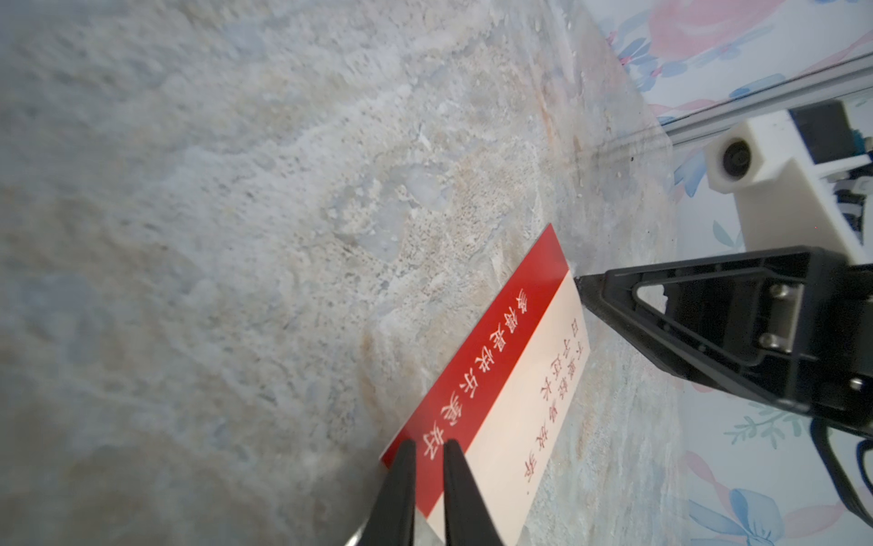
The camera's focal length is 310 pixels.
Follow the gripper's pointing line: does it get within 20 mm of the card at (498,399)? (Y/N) N
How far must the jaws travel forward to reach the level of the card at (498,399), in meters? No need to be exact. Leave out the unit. 0.04
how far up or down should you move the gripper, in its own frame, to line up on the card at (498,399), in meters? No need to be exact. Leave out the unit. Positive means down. 0.02
